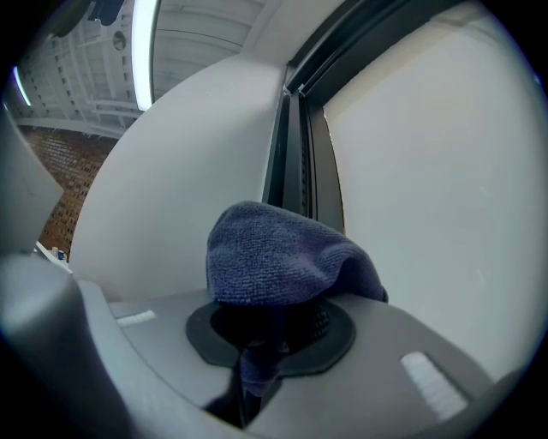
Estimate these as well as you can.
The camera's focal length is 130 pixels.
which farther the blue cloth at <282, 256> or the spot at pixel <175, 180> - The spot at pixel <175, 180>.
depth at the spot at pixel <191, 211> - 167 millimeters.
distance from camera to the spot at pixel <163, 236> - 140 millimeters.
